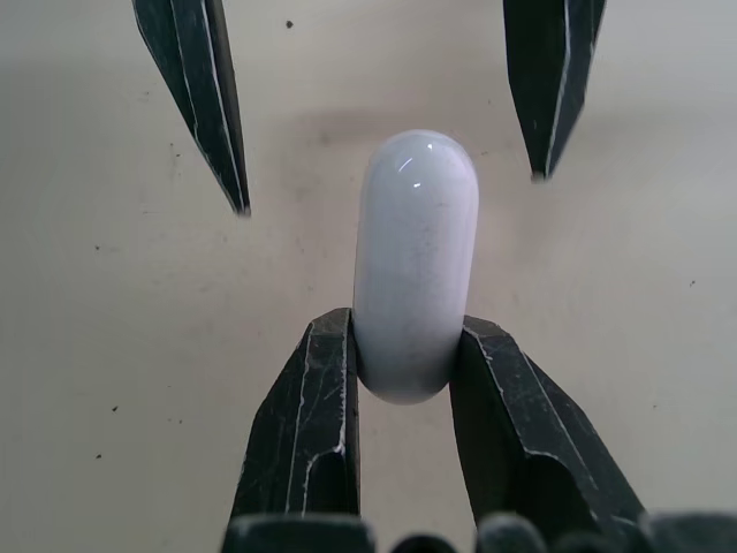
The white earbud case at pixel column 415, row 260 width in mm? Approx. 21 millimeters
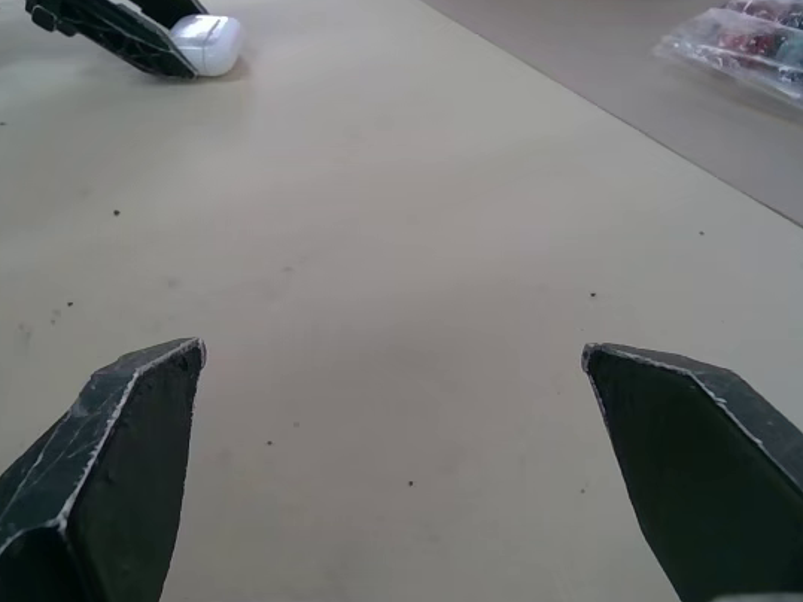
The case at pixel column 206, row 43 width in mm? Approx. 36 millimeters
